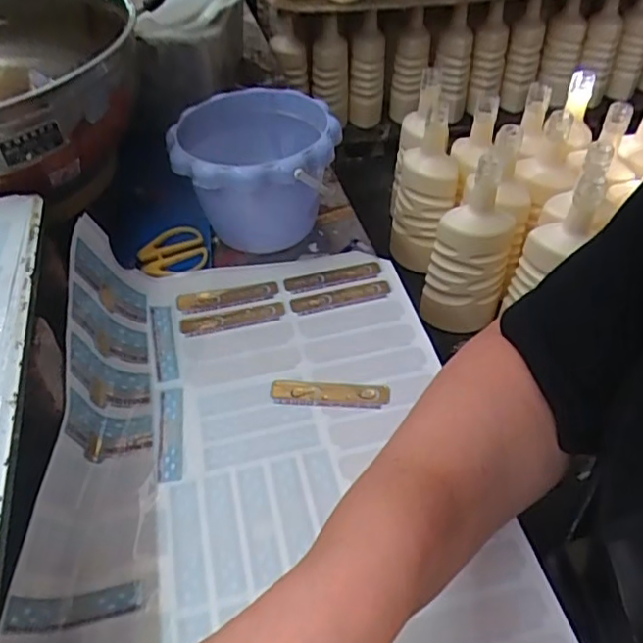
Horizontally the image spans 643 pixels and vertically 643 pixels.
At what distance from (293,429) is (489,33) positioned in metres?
1.31

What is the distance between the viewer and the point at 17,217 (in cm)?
42.0

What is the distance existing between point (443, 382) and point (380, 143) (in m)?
1.16

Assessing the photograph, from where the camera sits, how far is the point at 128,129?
1.972 ft

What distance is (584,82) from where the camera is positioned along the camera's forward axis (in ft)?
2.97

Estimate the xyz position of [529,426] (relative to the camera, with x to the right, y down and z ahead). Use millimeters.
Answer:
(104, 53, 301)

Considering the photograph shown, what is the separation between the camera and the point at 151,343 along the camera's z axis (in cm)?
51.2

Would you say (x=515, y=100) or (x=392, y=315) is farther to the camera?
(x=515, y=100)

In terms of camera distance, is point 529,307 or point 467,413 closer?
point 467,413

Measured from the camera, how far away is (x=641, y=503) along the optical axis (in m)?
0.27

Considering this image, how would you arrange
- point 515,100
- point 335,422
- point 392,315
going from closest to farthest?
1. point 335,422
2. point 392,315
3. point 515,100

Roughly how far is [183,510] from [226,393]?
0.334 feet

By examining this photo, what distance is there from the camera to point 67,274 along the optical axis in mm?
436

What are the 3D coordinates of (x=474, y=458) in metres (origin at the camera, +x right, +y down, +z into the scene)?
(0.070, 0.063, 0.276)

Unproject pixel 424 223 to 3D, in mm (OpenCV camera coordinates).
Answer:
(156, -147, 911)

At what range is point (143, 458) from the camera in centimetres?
44.4

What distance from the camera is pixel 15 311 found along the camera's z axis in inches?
14.34

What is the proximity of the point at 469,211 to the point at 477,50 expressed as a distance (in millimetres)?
863

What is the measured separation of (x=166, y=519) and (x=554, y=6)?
1446 millimetres

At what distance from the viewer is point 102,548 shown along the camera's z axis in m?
0.39

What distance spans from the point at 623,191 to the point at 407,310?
48.7 cm

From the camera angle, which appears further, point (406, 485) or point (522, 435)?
point (522, 435)

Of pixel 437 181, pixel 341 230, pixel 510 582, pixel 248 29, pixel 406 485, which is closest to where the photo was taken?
pixel 406 485
